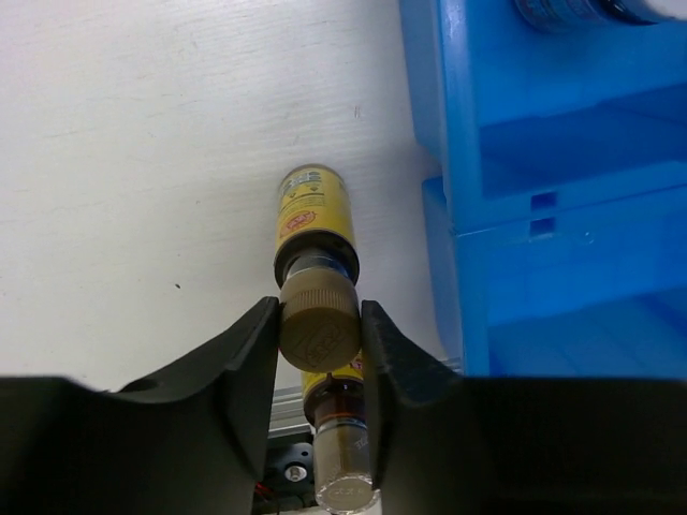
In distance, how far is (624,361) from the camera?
0.889 feet

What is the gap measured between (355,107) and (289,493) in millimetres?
344

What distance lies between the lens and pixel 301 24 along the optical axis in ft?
0.743

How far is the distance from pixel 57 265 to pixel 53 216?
0.118ft

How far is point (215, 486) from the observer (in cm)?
7.7

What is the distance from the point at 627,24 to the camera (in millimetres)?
168

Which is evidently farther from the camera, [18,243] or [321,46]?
[18,243]

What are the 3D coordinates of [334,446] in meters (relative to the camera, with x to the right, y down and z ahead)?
(0.000, 0.080, 0.182)

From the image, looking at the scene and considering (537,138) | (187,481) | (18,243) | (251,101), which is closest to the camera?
(187,481)

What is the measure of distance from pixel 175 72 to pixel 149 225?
0.316ft

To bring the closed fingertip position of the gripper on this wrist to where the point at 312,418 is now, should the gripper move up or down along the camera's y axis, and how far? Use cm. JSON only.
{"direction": "down", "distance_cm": 6.2}

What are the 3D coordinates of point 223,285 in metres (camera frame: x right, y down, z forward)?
(-0.078, 0.017, 0.296)

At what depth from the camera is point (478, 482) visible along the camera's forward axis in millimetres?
39

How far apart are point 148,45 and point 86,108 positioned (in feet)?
0.171

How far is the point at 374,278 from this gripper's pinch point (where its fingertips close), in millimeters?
156

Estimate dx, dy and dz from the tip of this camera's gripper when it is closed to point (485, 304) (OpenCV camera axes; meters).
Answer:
(0.070, 0.002, 0.033)

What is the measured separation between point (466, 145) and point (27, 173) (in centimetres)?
25.4

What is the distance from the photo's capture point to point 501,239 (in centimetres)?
16.9

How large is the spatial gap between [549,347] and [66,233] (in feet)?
1.100

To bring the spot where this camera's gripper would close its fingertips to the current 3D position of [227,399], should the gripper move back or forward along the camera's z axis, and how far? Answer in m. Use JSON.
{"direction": "back", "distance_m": 0.065}

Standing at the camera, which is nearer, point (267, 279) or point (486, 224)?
point (486, 224)

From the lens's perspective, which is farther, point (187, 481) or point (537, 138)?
point (537, 138)

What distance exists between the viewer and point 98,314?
299 mm

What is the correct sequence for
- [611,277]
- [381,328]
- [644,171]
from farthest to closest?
[611,277]
[644,171]
[381,328]

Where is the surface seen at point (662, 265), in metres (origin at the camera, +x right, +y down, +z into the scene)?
(0.244, 0.003, 0.310)

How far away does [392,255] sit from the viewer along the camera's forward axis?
0.294m

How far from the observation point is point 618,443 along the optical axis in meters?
0.031
